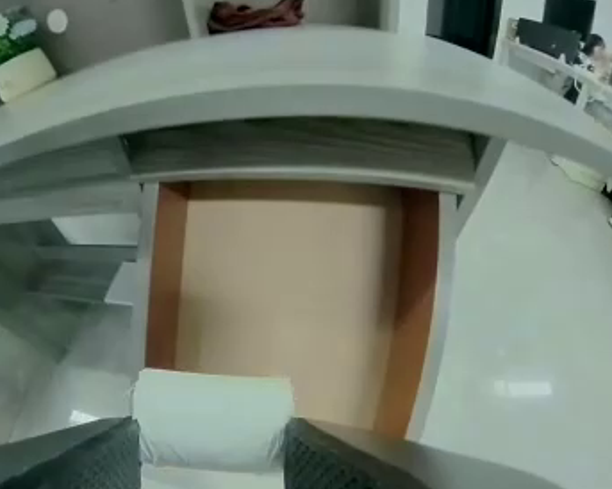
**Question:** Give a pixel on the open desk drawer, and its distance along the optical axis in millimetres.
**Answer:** (281,291), 212 mm

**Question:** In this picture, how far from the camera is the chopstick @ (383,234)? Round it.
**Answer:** I can't tell, because I don't see any chopstick.

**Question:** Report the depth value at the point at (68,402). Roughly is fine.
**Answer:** Close to 498 mm.

